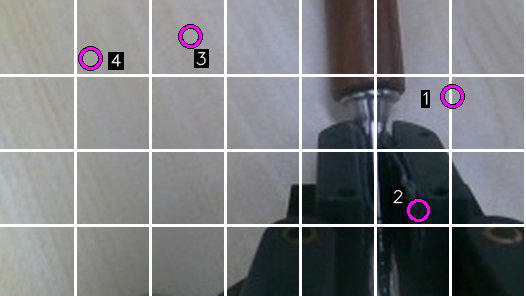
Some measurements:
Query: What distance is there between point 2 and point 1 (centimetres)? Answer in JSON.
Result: {"estimate_cm": 5.3}
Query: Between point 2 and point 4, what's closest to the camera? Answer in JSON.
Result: {"estimate": "point 2"}
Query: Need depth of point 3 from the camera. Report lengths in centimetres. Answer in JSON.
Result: {"estimate_cm": 12.3}
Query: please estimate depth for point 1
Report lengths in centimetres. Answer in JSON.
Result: {"estimate_cm": 11.2}
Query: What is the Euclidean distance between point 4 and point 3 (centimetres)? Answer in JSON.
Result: {"estimate_cm": 2.6}
